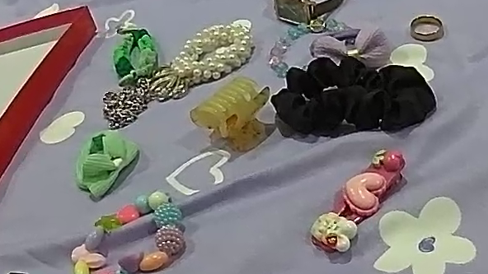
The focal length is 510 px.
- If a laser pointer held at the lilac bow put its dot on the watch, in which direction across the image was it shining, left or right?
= left
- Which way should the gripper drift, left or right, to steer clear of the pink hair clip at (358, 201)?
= left
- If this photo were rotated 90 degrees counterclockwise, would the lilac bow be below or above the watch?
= above
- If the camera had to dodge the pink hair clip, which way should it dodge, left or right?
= left
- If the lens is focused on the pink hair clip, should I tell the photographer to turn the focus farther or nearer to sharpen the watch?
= farther
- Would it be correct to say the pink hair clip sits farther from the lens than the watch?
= no
